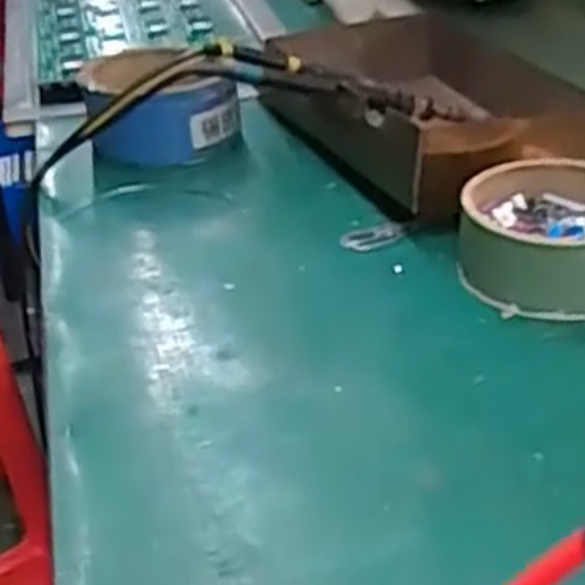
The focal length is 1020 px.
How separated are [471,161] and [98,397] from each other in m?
0.31

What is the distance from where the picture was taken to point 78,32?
1126mm

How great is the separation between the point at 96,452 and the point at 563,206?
0.35 m

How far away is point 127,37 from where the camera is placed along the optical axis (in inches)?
43.57

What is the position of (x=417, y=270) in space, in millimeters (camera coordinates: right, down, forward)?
(83, -14, 674)

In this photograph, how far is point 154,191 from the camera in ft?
2.64

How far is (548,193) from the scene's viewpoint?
0.68 meters

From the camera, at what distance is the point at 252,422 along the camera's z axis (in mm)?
529

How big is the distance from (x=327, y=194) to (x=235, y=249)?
0.12m

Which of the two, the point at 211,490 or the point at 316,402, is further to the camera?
the point at 316,402

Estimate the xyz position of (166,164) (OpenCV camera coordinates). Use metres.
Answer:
(-0.103, -0.105, 0.853)

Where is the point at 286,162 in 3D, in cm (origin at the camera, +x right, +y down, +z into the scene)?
(-0.5, -10.8, 86.3)

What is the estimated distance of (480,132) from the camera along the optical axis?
0.71m

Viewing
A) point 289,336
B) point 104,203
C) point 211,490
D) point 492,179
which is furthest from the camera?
point 104,203

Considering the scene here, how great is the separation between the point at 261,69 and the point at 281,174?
9.0cm

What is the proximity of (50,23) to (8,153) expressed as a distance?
5.608ft

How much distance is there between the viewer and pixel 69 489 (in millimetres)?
493

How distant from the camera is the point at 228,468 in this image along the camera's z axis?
0.50 meters

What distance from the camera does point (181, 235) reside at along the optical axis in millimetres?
739

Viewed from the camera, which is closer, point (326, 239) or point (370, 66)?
point (326, 239)

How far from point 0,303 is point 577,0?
1.53m

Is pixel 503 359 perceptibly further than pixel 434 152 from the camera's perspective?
No

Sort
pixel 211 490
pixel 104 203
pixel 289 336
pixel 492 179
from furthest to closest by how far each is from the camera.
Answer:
pixel 104 203 → pixel 492 179 → pixel 289 336 → pixel 211 490
